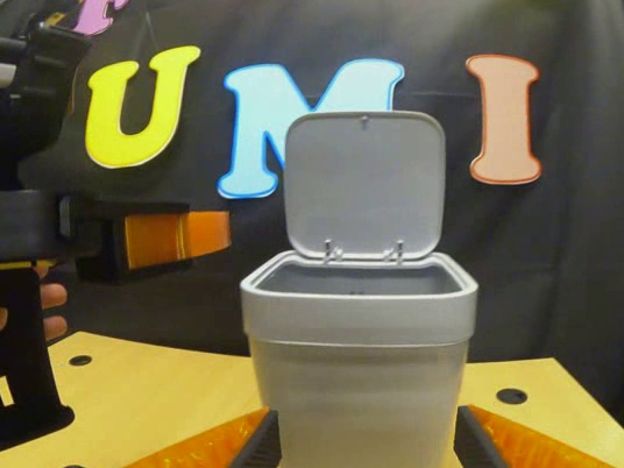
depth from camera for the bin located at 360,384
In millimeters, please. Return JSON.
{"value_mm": 281}

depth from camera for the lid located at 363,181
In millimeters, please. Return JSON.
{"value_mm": 431}

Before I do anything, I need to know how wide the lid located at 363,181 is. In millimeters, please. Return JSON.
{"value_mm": 192}

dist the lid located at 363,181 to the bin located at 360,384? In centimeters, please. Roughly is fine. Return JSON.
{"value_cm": 26}

